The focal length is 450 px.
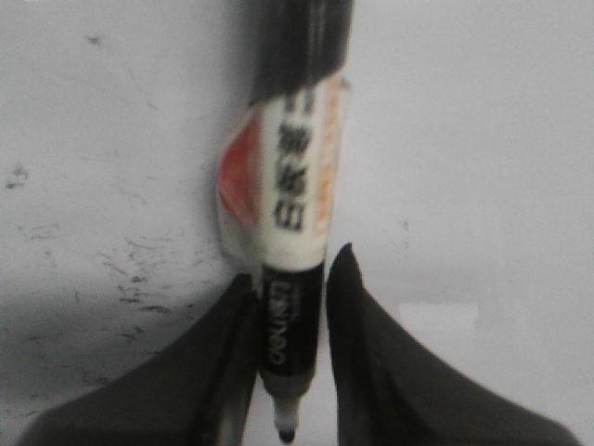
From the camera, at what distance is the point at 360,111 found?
11.3 cm

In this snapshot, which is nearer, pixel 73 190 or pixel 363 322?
pixel 363 322

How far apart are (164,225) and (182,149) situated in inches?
0.87

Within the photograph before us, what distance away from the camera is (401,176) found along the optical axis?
0.395 feet

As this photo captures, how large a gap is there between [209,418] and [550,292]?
4.53 inches

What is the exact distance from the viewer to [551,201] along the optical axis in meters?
0.12

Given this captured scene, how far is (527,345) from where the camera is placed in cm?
14.5

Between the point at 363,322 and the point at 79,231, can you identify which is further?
the point at 79,231

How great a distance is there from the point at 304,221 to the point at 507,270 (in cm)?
6.9

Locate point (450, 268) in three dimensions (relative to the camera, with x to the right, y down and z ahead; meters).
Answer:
(0.044, 0.019, 0.132)

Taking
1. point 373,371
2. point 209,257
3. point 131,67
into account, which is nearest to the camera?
point 373,371

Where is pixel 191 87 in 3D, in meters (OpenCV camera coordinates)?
(-0.025, -0.027, 0.109)

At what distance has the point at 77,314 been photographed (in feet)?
0.43

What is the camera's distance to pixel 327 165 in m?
0.10

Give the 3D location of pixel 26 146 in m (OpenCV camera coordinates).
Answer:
(-0.066, -0.014, 0.112)

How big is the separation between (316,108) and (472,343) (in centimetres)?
9.6

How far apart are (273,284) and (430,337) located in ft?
0.20

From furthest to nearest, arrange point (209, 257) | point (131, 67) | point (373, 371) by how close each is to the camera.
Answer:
point (209, 257)
point (131, 67)
point (373, 371)

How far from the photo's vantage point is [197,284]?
13.1cm

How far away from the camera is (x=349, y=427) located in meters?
0.10

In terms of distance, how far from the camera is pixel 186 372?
7.5 cm

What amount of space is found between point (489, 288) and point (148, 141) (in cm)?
10.5

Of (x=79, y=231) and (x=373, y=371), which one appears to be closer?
(x=373, y=371)
